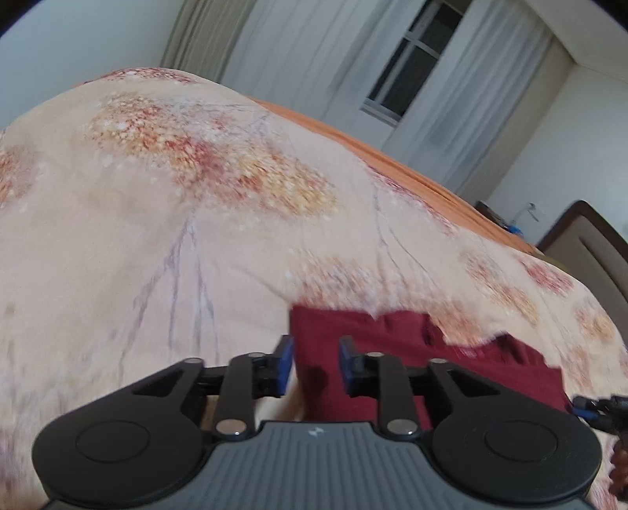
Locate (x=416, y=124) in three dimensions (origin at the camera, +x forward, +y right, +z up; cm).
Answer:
(210.6, 81.2, 122.8)

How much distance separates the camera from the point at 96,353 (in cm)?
11.6

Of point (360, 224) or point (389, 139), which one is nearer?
point (360, 224)

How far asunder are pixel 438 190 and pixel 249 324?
123.4 centimetres

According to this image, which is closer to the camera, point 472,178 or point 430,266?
point 430,266

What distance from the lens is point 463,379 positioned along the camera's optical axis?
0.269 feet

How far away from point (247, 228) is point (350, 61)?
2.217m

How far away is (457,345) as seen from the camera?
12.31 inches

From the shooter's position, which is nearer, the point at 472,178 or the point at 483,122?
the point at 483,122

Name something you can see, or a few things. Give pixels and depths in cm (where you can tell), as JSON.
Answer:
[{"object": "floral bed cover", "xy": [196, 235], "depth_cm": 20.3}, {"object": "orange sheet", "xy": [394, 171]}, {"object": "dark red garment", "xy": [393, 341], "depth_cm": 21.7}, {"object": "padded headboard", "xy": [589, 243]}, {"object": "window", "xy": [412, 67]}]

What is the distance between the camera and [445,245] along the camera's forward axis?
1.415ft

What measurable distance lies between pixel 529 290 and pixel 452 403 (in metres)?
0.698

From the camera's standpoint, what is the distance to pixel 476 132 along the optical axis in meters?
2.114

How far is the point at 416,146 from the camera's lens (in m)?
2.235

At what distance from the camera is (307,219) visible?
0.287 meters

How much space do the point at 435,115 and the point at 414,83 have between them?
0.779 metres

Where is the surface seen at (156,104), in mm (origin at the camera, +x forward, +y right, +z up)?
(257, -185, 192)

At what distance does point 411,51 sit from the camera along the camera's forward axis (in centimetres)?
224.4
